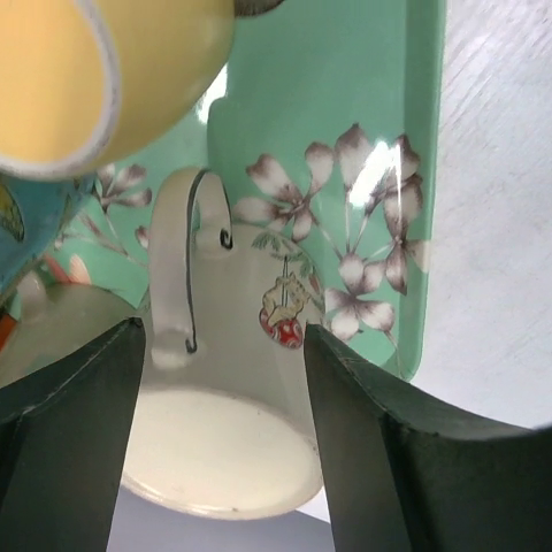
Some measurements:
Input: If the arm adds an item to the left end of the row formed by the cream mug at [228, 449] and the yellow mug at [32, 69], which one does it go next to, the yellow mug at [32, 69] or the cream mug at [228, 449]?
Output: The yellow mug
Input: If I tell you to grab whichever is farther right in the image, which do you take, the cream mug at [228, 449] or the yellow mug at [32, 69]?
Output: The cream mug
